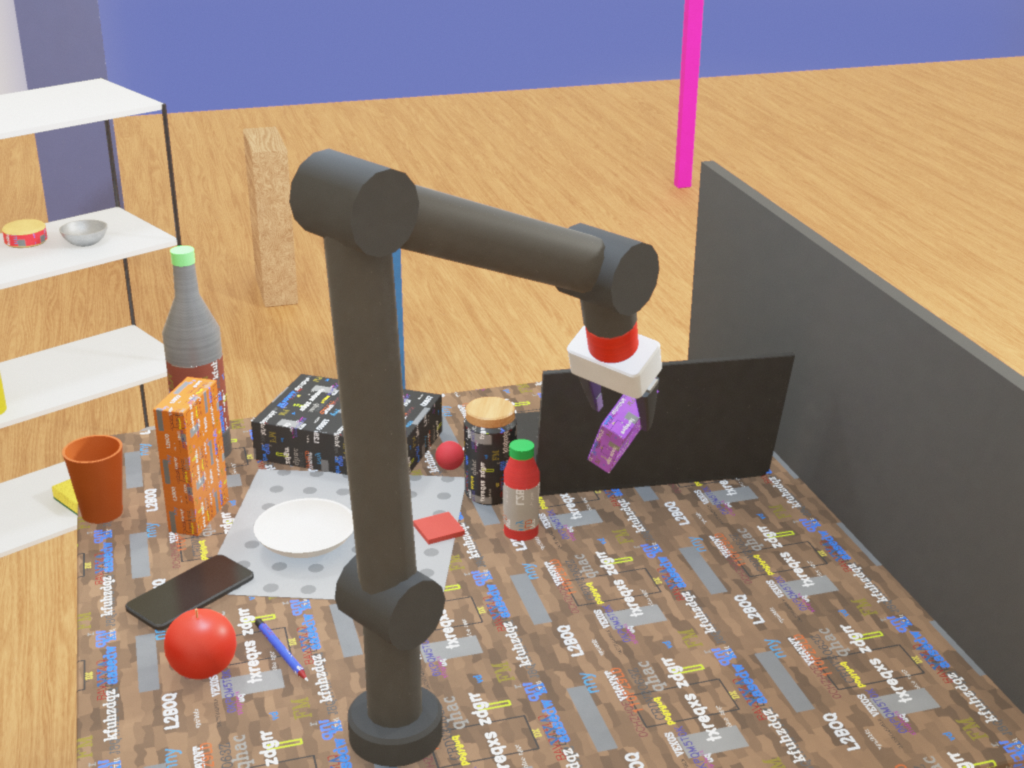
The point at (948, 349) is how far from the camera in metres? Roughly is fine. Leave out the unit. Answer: 1.4
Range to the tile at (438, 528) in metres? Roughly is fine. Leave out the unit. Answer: 1.7
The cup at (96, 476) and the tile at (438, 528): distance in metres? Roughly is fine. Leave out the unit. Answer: 0.4
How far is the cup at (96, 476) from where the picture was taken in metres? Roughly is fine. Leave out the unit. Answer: 1.7
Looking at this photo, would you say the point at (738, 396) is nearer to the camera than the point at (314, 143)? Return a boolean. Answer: True
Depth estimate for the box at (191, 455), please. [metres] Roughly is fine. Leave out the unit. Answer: 1.6
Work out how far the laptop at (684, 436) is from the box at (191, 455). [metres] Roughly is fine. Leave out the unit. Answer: 0.6
